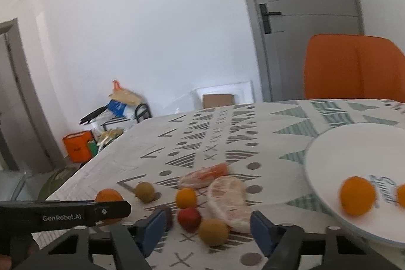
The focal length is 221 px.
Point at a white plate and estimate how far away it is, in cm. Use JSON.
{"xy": [336, 155], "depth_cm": 23.3}
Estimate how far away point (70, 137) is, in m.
2.154
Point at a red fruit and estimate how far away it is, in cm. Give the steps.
Location: (189, 217)
Edges: (180, 225), (200, 213)
Apparent size = √((200 − 180)² + (225 − 213)²) = 23 px
Actual size ≈ 2.3 cm
Distance from the camera = focal length × actual size ÷ apparent size = 221 × 2.3 ÷ 23 = 22.1 cm
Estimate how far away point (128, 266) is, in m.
0.061
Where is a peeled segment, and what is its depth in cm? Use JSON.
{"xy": [229, 202], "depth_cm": 21.8}
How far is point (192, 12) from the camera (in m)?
1.395
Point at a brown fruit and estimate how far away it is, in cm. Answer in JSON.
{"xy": [213, 232], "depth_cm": 18.7}
